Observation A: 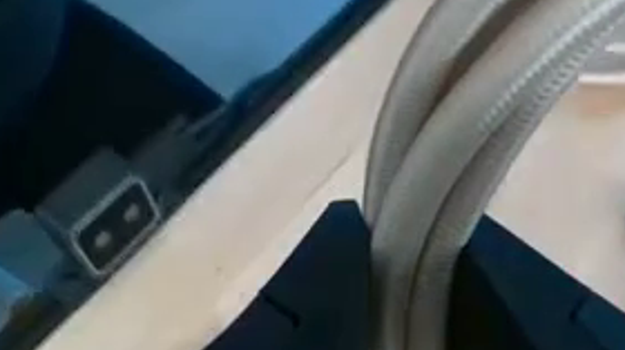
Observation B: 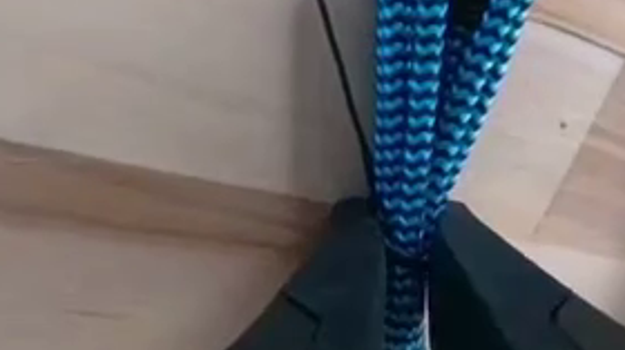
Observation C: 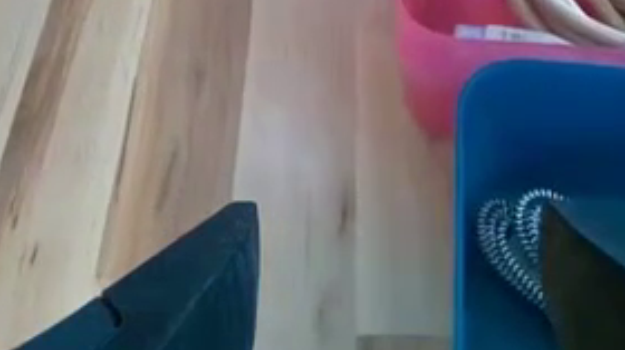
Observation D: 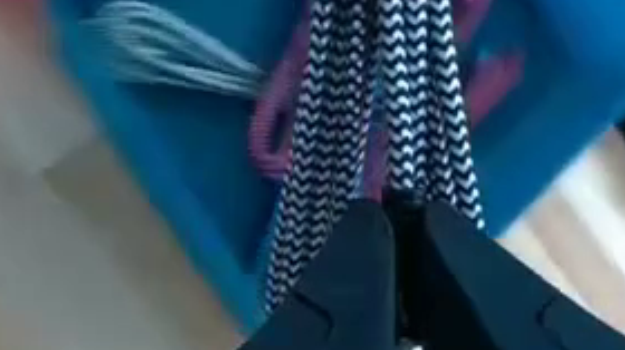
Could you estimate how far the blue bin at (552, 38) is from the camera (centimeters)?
40.8 cm
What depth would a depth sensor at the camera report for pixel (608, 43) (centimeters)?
38.5 cm
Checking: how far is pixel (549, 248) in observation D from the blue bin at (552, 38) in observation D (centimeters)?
11.9 cm
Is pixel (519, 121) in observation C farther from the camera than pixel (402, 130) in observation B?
yes
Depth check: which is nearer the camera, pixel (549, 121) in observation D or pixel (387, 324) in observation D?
pixel (387, 324) in observation D
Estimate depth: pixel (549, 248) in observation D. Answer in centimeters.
40.6 cm
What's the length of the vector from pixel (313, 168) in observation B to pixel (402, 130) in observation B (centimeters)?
1.5 cm
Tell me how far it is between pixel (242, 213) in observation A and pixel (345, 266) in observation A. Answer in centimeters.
31.6 cm
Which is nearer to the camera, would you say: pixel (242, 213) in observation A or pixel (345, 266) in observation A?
pixel (345, 266) in observation A
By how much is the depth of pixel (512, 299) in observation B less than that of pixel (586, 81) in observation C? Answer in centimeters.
13.4 cm
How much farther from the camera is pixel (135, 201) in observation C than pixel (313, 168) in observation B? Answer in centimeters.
16.7 cm
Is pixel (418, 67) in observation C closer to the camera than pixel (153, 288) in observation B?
no
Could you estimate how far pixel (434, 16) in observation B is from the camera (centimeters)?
8.1 cm
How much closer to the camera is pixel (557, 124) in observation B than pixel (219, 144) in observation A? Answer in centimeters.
31.0 cm
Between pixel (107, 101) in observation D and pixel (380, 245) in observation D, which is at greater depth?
pixel (107, 101) in observation D
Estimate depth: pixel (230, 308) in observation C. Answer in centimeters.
8.8 cm
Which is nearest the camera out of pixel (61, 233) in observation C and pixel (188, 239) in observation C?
pixel (188, 239) in observation C
